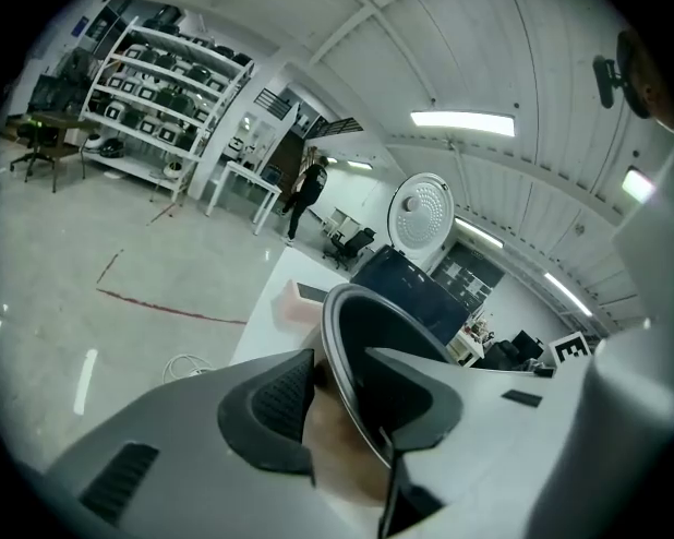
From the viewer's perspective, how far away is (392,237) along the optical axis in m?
0.45

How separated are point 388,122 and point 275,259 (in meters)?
3.08

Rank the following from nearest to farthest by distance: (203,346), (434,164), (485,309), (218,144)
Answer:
(203,346), (218,144), (434,164), (485,309)

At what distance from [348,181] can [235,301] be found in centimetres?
465.9

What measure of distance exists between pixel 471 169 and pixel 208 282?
3.72 metres

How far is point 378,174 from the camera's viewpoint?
4120 millimetres

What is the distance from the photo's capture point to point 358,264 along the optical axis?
3.51 m

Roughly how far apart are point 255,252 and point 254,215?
117.7cm

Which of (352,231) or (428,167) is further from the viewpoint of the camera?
(352,231)

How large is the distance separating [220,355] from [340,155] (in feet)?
18.74

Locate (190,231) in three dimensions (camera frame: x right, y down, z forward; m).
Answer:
(-1.541, -0.395, 1.371)

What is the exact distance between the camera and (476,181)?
211.9cm

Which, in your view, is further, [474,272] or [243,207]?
[474,272]

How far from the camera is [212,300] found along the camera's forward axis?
1003 mm

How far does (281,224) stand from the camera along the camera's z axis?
10.435 ft

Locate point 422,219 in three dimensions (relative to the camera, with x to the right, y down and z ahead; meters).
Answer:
(0.269, -0.156, 0.472)

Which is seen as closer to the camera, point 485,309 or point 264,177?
point 264,177

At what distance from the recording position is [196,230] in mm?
1464

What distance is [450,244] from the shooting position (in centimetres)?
419.3

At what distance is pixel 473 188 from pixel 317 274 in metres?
3.46

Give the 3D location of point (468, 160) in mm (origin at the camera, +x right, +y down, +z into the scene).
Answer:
(2024, -1676, 1852)

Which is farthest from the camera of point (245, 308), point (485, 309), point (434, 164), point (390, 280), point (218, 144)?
point (485, 309)

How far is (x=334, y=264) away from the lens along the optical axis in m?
3.33
